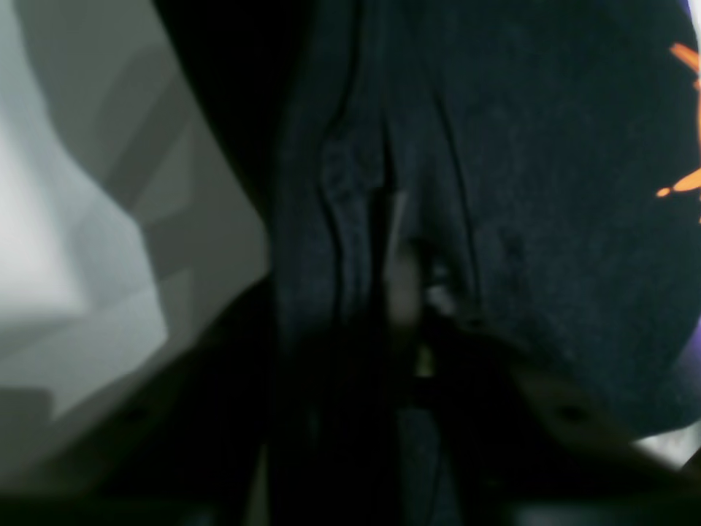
Pixel (x=20, y=242) sits 8.8 centimetres from the camera.
The real-world distance between pixel (x=85, y=277) and pixel (x=20, y=242) is approximately 1.4 centimetres.
From the lens, pixel (x=120, y=272) is about 9.8 centimetres away.
The distance between the lens and pixel (x=85, y=277) is 9.4 centimetres.
Going straight from pixel (x=54, y=88) to pixel (x=42, y=52) covers 0.8 centimetres.
The distance from pixel (x=38, y=264) to pixel (x=2, y=278) is 0.7 centimetres.
